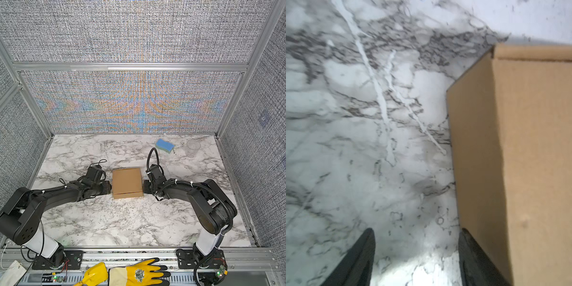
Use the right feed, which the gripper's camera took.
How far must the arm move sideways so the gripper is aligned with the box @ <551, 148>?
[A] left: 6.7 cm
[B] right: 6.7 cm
[B] right: 6.7 cm

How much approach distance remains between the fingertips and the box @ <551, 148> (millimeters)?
7 mm

